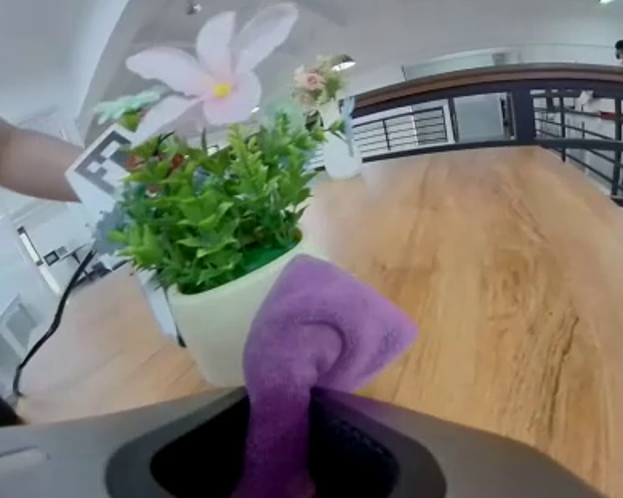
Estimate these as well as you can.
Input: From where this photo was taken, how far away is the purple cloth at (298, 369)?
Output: 93 mm
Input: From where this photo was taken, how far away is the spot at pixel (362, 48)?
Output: 4256 mm
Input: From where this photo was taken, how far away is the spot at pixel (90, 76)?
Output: 1347 mm
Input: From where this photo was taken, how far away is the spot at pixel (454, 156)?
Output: 589 mm
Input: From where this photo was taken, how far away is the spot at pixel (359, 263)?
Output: 255 mm
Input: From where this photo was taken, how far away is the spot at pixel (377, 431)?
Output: 63 mm
